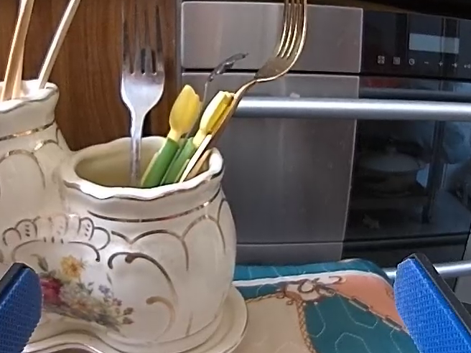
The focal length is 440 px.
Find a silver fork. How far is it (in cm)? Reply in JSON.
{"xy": [138, 92], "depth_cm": 23.6}
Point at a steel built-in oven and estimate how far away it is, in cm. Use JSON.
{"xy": [428, 135], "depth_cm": 49.7}
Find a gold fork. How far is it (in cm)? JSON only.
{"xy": [293, 34], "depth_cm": 23.1}
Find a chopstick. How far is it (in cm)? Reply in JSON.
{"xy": [14, 69], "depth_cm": 22.8}
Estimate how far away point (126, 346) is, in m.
0.208
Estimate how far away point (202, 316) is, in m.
0.207
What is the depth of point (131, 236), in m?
0.185
